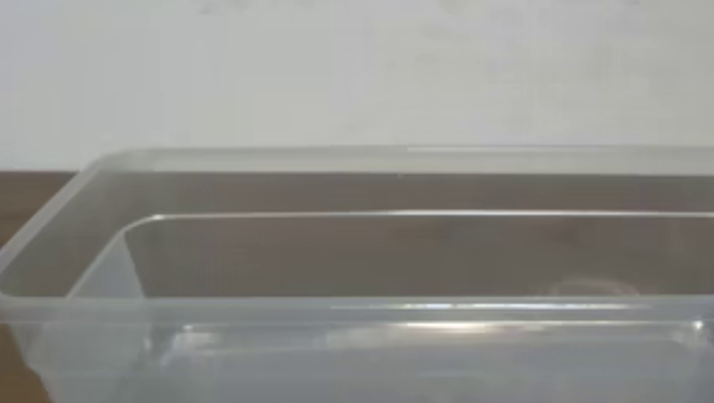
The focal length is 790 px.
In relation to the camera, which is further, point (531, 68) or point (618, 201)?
point (531, 68)

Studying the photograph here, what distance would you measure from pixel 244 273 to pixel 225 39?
237 millimetres

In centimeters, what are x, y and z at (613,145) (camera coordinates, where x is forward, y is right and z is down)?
(58.4, 19.6, -4.3)

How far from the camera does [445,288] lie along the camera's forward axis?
0.40 metres

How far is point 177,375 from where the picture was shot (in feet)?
0.97

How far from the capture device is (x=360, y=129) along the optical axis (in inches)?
23.98

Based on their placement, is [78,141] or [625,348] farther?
[78,141]

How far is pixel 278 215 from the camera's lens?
40.1 cm

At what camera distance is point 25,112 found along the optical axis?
644mm

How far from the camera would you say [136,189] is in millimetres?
392

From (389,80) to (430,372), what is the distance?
13.71 inches

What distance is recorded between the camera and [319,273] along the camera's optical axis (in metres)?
0.41

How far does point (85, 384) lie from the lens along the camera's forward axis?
0.31 metres

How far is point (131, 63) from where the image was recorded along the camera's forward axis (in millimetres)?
615

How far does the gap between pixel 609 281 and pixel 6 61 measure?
47.0 cm

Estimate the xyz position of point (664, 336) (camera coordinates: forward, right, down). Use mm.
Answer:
(253, 105, 46)

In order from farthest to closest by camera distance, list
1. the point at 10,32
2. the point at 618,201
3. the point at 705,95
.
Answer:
the point at 10,32, the point at 705,95, the point at 618,201

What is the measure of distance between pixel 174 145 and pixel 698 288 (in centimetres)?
41.4

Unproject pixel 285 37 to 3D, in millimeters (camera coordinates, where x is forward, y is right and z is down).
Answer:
(589, -47, -114)

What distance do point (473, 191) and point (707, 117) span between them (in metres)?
0.28

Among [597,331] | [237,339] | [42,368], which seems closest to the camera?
[597,331]

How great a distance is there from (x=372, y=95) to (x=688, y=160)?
11.36 inches
